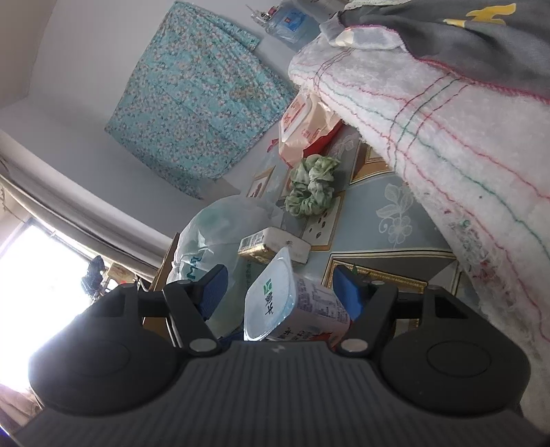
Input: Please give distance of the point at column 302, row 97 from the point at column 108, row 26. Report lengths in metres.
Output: Straight line: 2.054 metres.
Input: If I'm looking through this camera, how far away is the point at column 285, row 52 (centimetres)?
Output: I'd say 153.3 centimetres.
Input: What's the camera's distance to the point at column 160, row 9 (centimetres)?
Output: It's roughly 128.6 centimetres from the lens.
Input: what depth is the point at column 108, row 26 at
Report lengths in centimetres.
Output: Roughly 129.1 centimetres.
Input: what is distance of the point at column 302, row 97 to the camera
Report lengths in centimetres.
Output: It's 40.6 centimetres away.
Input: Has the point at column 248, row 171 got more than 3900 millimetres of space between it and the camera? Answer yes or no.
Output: no
